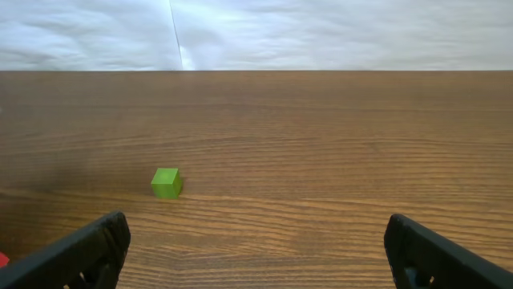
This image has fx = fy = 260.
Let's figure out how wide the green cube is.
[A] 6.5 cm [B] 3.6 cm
B
